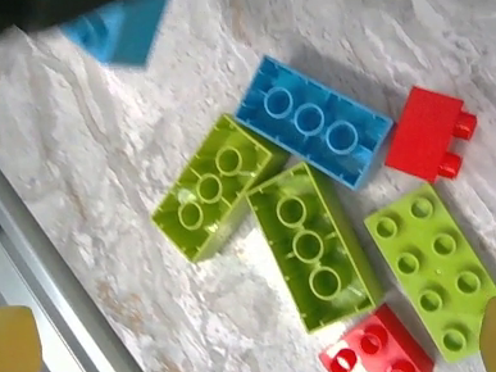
Which way should I slide the picture under the crop box to centre the lime green brick at (438,270), left or right? -> Left.
Suppose the image were accidentally flipped horizontally. Would the blue brick at (319,125) then show up to the right or left of the lime green brick at (438,270)? -> Right.
